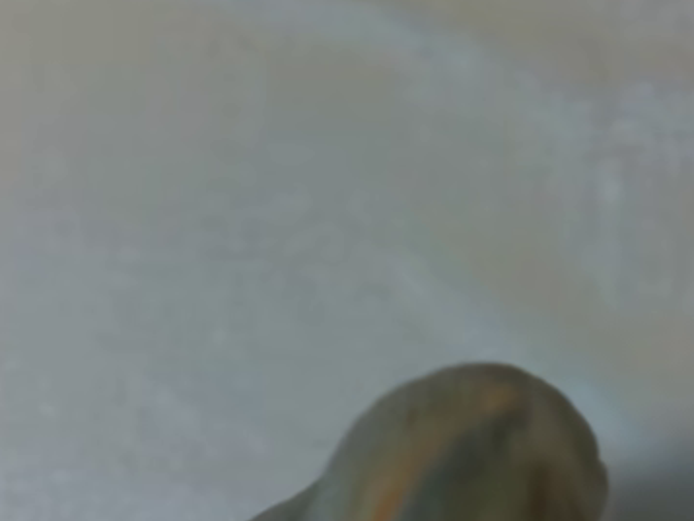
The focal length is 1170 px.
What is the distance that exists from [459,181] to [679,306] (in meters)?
0.054

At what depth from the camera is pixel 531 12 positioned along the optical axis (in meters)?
0.236

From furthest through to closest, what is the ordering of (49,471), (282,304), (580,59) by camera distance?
(49,471) → (282,304) → (580,59)

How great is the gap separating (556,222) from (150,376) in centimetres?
12.3

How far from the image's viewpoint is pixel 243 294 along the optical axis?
0.289m

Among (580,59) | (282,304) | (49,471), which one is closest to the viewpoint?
(580,59)

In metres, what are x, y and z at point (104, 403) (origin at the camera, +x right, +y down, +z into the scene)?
(-0.066, 0.039, 0.322)

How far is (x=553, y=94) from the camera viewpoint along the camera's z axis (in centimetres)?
23.8

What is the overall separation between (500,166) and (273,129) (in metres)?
0.056

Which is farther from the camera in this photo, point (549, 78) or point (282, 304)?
point (282, 304)

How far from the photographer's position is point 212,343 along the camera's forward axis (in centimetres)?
29.9

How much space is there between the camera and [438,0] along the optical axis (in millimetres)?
245

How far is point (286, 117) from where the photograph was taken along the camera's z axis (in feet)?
0.886

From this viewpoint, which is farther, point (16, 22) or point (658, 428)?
point (16, 22)

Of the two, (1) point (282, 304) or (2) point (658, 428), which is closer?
(2) point (658, 428)

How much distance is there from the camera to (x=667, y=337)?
24.0cm

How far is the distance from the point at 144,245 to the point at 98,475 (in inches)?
2.92

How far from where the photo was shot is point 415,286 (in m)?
0.266

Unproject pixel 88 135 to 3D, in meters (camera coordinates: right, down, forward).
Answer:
(-0.065, -0.031, 0.298)

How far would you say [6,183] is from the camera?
0.316m

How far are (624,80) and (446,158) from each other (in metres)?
0.043

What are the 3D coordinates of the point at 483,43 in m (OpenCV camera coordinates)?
(0.028, -0.045, 0.243)

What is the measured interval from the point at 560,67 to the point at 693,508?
0.321 ft
